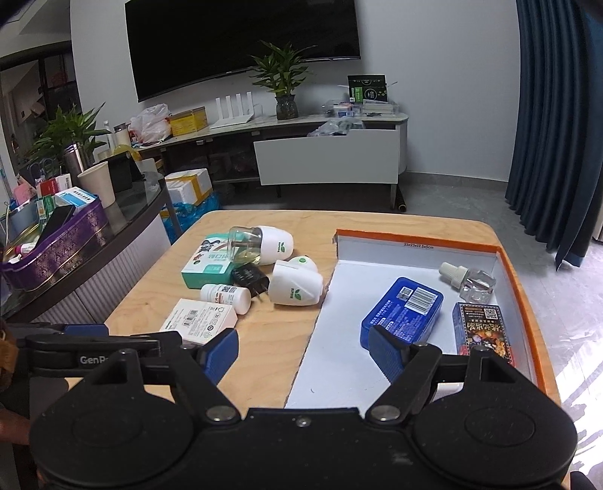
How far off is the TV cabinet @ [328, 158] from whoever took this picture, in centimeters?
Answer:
Approximately 108.7 cm.
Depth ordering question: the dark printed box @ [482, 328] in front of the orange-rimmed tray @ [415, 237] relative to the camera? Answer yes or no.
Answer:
yes
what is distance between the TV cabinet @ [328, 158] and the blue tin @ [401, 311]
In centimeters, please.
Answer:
That's roughly 95.3 cm.
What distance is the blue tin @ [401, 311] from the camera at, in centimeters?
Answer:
The blue tin @ [401, 311] sits about 26.0 cm away.
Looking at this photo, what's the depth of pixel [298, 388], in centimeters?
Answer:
The camera is 24.2 cm from pixel [298, 388].
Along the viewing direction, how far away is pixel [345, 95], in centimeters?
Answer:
Roughly 129.5 cm.
